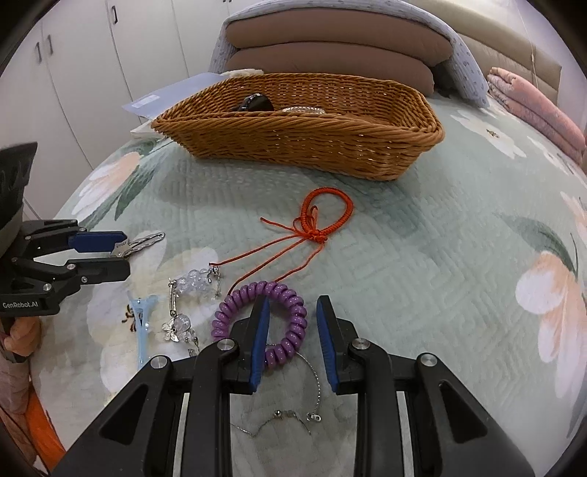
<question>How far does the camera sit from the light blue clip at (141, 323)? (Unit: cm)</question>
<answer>11.2</answer>
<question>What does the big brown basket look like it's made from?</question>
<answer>Woven wicker</answer>
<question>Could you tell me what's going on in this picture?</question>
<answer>Robot grippers reach over a bed with a floral sheet, where a purple coil hair tie, a red cord, some beaded jewellery and other small items lie in front of a woven basket.</answer>
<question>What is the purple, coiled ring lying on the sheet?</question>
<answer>It looks like a spiral hair tie.</answer>
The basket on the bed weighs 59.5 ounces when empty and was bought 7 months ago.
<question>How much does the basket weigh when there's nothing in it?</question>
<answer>59.5 ounces</answer>
